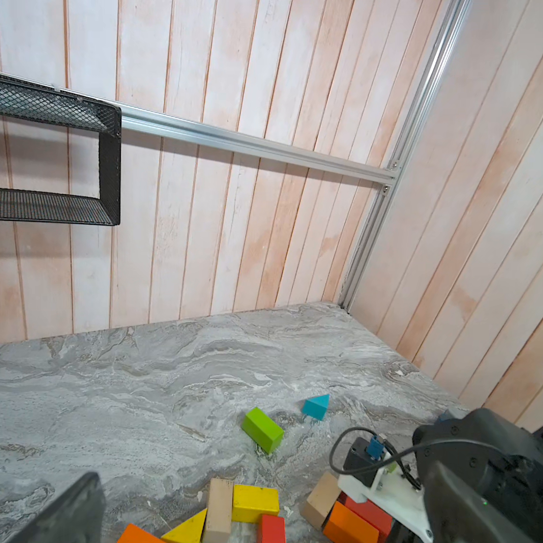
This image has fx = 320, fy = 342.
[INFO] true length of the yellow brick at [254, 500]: 5.6 cm
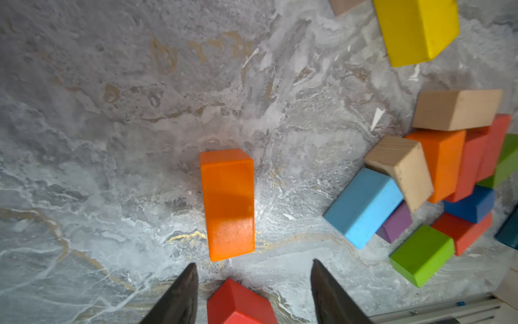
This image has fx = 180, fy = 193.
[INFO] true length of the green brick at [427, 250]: 6.4 cm
